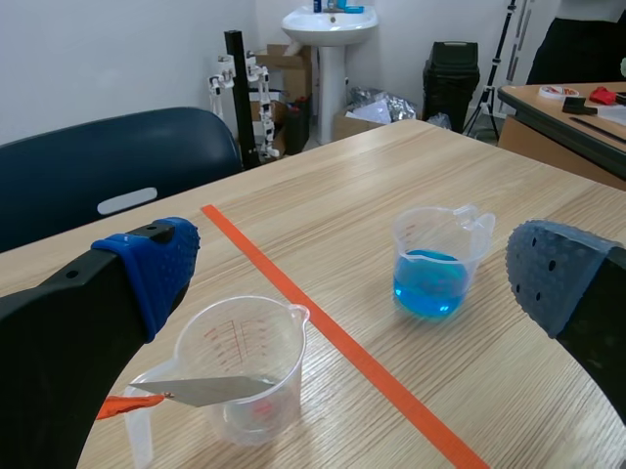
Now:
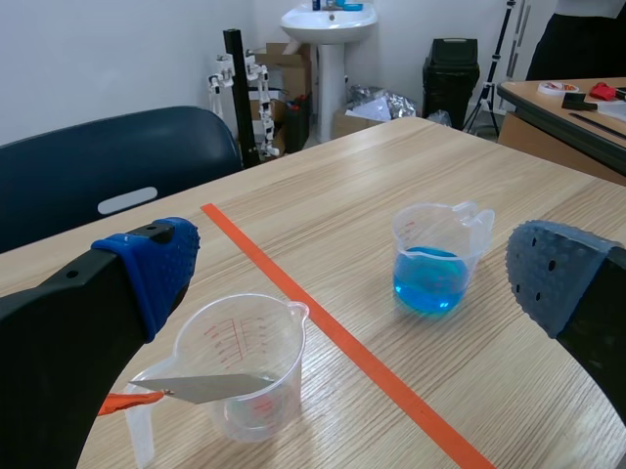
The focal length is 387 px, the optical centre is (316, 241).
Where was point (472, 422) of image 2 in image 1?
[472, 426]
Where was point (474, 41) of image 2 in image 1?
[475, 45]
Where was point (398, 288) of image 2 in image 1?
[398, 291]
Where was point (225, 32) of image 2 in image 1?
[226, 33]
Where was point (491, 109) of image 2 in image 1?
[491, 113]
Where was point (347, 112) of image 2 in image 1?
[348, 114]
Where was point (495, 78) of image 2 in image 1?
[495, 82]
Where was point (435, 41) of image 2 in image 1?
[436, 44]
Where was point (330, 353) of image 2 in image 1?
[329, 356]
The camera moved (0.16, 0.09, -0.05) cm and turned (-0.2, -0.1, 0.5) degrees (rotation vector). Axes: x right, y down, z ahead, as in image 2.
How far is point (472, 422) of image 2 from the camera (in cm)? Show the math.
Same point in image 1: (472, 426)
Lens distortion: small
Corrected for the turn = (472, 426) rotated by (0.2, 0.1, -0.5) degrees = (474, 423)
Disparity in x = 474 - 472 = 2 px, too small to triangulate
Depth ≈ 30.7 cm
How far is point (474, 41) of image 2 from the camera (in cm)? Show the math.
Same point in image 1: (475, 45)
Lens distortion: small
Corrected for the turn = (475, 45) rotated by (0.2, 0.1, -0.5) degrees = (474, 42)
Disparity in y = 42 - 41 = 1 px, too small to triangulate
Depth ≈ 226.6 cm
